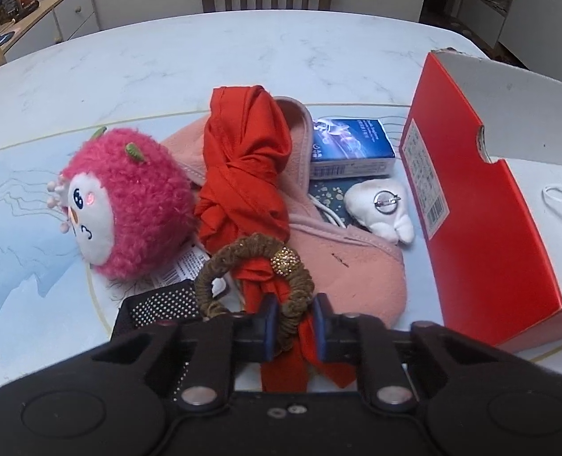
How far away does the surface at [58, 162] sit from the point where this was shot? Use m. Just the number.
0.278

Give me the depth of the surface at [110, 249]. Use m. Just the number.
0.172

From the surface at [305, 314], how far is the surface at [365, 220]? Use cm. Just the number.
10.9

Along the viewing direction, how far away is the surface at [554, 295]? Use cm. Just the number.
9.9

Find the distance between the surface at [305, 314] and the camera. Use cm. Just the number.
13.4

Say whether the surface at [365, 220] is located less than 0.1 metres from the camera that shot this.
No

